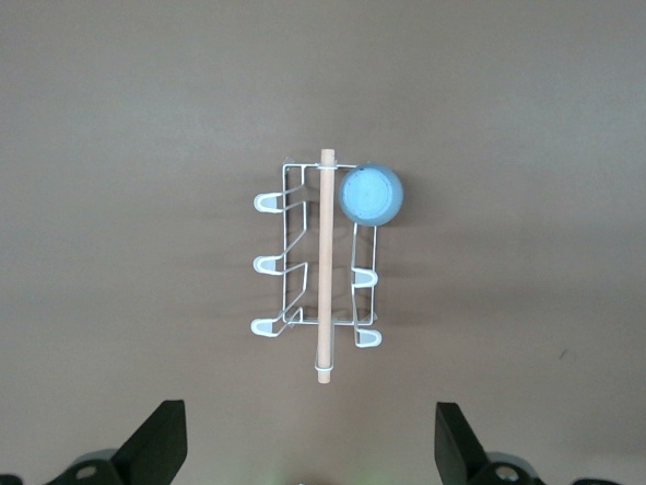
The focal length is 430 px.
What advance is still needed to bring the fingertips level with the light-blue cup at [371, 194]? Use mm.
287 mm.
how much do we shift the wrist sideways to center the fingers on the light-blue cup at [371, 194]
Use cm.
Right by 4.5 cm.
